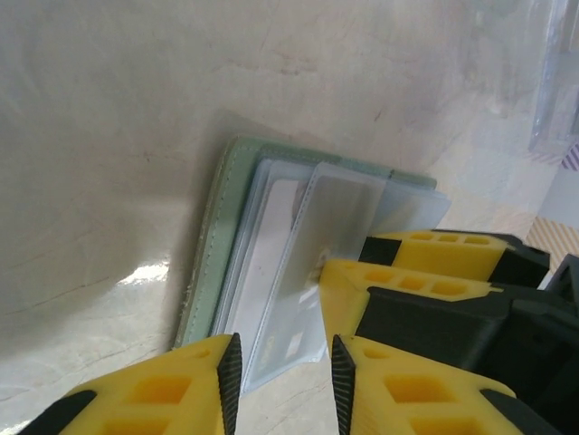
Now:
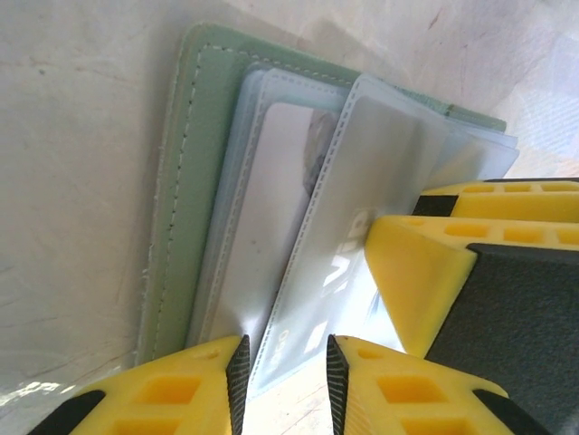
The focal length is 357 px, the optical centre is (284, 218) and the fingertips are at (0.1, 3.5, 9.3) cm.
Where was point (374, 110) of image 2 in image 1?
[331, 182]
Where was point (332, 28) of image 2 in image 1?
[311, 127]
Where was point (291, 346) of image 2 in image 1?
[276, 349]
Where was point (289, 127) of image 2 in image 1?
[284, 193]
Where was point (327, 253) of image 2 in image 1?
[300, 278]
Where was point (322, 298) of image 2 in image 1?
[298, 312]
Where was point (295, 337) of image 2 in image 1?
[279, 342]
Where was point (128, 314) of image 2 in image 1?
[168, 316]
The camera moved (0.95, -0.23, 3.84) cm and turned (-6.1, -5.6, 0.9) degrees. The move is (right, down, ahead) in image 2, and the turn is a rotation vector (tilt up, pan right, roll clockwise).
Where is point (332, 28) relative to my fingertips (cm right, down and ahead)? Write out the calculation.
Match in image 1: (311, 127)
Lens distortion: small
Without the rotation = (311, 127) rotated by (6.1, 5.6, -0.9) degrees = (346, 83)
Disparity in y = 83 − 28 = 55 px
Pixels from centre = 83 − 218 = -135 px
Depth = (focal length × move down − pixels from centre × move ahead) / disparity = (357 × (-0.23) − (-135) × 3.84) / 55 = (-82.11 − (-518.4)) / 55 = 436.29 / 55 = 7.9 cm
Right of the camera = (x − centre x) × depth / focal length = (332 − 284) × 7.9 / 357 = 1.1 cm
Down from the camera = (y − centre y) × depth / focal length = (28 − 218) × 7.9 / 357 = -4.2 cm
From the fingertips = (right, down, depth) − fingertips = (1.1, -4.2, 7.9) − (0.1, 3.5, 9.3) = (1.0, -7.7, -1.4) cm
Would the fingertips close on that exact spot? no
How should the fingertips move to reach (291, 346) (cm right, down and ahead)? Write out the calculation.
Match in image 1: (276, 349)
Lens distortion: small
Without the rotation = (276, 349) rotated by (6.1, 5.6, -0.9) degrees = (312, 307)
Disparity in y = 307 − 346 = -39 px
Pixels from centre = 307 − 218 = 89 px
Depth = (focal length × move down − pixels from centre × move ahead) / disparity = (357 × (-0.23) − 89 × 3.84) / (-39) = (-82.11 − 341.76) / (-39) = -423.87 / (-39) = 10.9 cm
Right of the camera = (x − centre x) × depth / focal length = (291 − 284) × 10.9 / 357 = 0.2 cm
Down from the camera = (y − centre y) × depth / focal length = (346 − 218) × 10.9 / 357 = 3.9 cm
From the fingertips = (right, down, depth) − fingertips = (0.2, 3.9, 10.9) − (0.1, 3.5, 9.3) = (0.1, 0.4, 1.6) cm
Would the fingertips close on that exact spot? maybe
